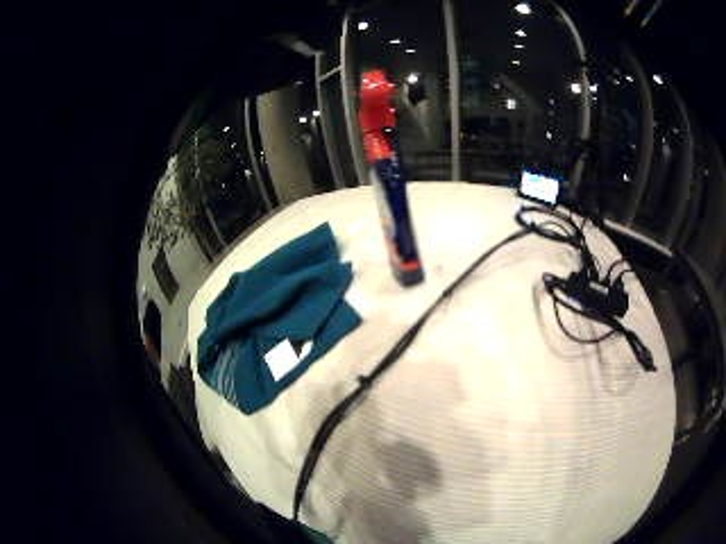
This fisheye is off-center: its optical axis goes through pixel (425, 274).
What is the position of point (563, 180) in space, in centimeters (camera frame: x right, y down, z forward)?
(37.7, -25.8, 37.1)

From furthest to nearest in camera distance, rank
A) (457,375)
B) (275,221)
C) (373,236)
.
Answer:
1. (275,221)
2. (373,236)
3. (457,375)

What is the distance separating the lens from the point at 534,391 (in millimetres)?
127

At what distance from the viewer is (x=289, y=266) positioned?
269 millimetres

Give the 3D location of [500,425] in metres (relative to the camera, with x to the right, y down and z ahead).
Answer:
(0.061, 0.124, 0.111)

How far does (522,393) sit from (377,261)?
26.7 centimetres

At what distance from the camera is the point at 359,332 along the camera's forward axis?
0.650 ft

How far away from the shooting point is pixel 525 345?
16.5 centimetres

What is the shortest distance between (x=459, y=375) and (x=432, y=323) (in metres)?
0.066

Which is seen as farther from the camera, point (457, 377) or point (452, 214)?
point (452, 214)

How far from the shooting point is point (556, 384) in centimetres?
12.6

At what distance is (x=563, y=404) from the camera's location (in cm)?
10.8

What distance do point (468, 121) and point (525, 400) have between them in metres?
2.087

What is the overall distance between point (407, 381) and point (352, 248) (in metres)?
0.267

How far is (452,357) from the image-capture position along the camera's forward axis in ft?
0.548

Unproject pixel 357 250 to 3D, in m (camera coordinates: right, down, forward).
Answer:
(-0.127, -0.044, 0.329)

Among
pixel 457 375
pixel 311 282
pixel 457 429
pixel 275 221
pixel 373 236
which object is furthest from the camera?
pixel 275 221

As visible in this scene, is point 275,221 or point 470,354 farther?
point 275,221

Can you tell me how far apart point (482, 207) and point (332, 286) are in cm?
37.6

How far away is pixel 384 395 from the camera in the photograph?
0.142 metres

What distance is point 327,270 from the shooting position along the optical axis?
25.5 cm

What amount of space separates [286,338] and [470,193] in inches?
21.92

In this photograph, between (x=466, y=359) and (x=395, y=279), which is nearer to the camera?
(x=466, y=359)
